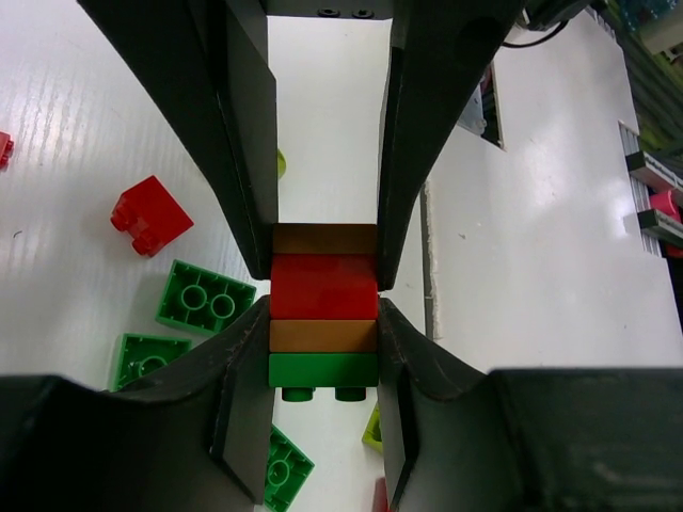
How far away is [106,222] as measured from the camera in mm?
218

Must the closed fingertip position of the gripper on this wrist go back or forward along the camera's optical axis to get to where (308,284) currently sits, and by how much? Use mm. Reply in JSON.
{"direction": "back", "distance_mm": 26}

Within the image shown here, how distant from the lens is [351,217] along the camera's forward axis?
1.051 feet

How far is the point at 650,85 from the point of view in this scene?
339.6cm

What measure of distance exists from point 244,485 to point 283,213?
208 mm

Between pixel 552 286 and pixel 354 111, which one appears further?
pixel 552 286

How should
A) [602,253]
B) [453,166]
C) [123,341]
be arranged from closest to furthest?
1. [123,341]
2. [453,166]
3. [602,253]

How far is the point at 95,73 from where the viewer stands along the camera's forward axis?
231mm

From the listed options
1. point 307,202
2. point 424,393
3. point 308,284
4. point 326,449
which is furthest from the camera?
point 307,202

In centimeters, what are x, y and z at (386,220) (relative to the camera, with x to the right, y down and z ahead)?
(1.0, -0.9, 10.5)

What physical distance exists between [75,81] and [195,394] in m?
0.231

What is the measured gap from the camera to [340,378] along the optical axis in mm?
119

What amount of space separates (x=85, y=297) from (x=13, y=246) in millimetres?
38

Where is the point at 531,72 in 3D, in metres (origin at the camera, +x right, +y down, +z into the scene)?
(0.254, -0.252, 0.565)

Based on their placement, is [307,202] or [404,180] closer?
[404,180]

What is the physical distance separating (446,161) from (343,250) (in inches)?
12.03

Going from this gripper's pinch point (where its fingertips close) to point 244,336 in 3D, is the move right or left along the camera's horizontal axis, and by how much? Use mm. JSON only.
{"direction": "left", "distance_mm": 19}

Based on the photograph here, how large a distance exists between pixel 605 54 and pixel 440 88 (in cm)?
92.3

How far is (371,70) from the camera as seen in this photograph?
37.4 cm

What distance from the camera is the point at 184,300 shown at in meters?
0.216

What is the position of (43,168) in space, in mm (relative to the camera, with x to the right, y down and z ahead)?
(-151, -44, 206)

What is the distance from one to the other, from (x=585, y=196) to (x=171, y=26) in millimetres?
628

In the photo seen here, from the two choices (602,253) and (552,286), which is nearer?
(552,286)

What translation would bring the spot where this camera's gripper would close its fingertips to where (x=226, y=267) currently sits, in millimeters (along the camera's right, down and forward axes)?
(-65, -12, 103)

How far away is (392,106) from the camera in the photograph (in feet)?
0.269

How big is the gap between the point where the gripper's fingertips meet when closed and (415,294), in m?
0.206

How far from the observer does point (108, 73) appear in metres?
0.235
